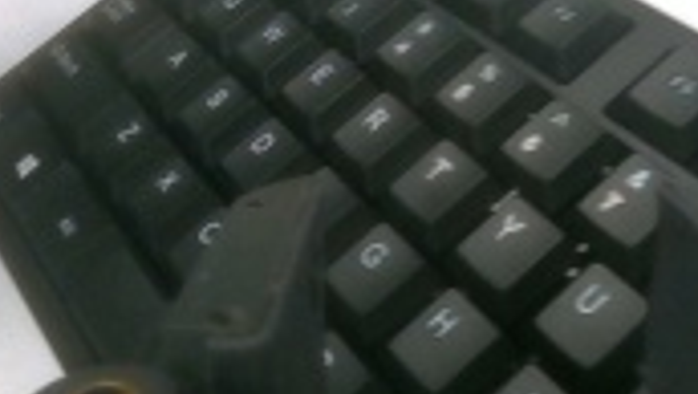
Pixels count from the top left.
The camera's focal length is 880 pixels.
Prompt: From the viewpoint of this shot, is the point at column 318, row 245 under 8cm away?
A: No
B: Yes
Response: A

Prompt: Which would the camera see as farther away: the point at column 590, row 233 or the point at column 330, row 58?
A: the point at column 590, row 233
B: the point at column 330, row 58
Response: B

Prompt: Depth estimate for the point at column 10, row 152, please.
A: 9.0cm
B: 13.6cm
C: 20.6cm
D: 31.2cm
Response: C

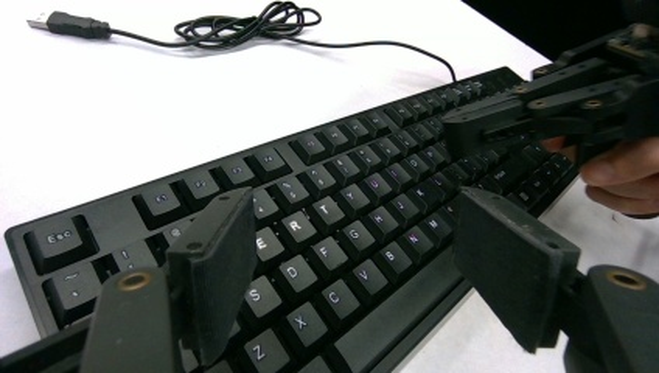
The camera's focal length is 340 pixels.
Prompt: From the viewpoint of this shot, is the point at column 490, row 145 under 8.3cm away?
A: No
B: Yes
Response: A

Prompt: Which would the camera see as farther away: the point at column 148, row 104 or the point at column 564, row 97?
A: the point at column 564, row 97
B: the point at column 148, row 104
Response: B

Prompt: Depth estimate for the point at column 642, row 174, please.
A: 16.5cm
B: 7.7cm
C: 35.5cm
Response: A

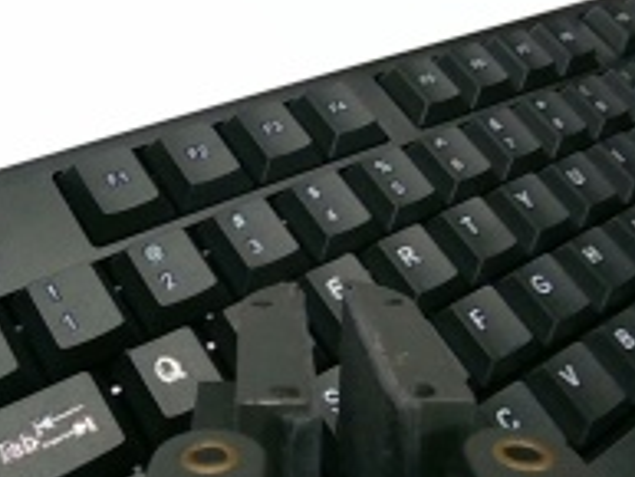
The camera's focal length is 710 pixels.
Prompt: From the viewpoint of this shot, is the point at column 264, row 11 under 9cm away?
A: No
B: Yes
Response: A

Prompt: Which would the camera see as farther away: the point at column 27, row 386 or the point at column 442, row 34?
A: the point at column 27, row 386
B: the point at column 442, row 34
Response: B

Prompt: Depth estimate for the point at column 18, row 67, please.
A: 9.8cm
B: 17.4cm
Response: B

